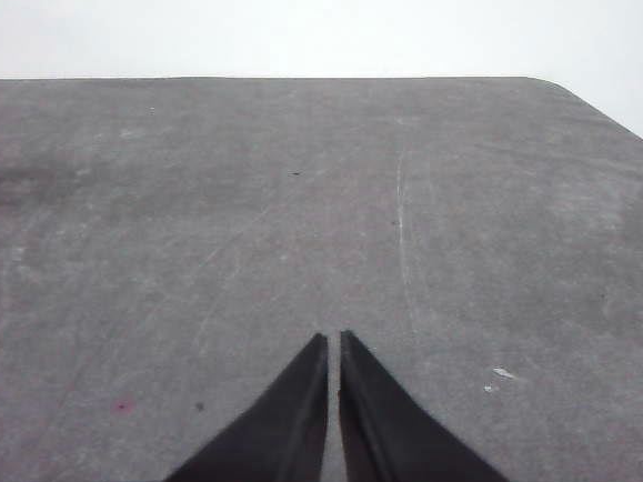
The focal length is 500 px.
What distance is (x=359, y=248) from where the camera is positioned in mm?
357

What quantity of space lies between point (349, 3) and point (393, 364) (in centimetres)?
52.9

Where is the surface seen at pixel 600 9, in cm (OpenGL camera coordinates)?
(37.5, 31.2, -66.3)

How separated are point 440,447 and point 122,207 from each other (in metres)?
0.371

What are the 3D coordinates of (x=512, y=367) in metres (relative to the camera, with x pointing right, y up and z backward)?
(0.102, -0.067, -0.269)

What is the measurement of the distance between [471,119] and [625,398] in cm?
38.6

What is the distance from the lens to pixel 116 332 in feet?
0.941

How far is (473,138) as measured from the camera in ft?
1.726

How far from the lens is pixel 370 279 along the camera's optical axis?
32.8cm

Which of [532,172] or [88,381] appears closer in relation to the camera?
[88,381]

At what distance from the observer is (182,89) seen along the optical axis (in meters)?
0.638

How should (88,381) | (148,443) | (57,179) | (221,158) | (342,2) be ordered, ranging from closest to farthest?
(148,443) < (88,381) < (57,179) < (221,158) < (342,2)

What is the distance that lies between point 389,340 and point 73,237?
236mm

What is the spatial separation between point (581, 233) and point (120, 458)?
13.27 inches

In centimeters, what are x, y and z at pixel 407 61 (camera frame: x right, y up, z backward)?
(11.8, 24.8, -68.9)

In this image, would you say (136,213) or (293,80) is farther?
(293,80)

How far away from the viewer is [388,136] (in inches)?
20.80

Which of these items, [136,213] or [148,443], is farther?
[136,213]

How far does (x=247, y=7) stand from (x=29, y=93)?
28.6cm

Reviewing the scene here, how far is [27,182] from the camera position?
0.430m

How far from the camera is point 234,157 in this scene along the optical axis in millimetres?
477

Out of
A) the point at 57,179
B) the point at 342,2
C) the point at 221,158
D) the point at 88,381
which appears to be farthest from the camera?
the point at 342,2

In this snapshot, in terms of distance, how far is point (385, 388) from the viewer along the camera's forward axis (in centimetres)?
9.6
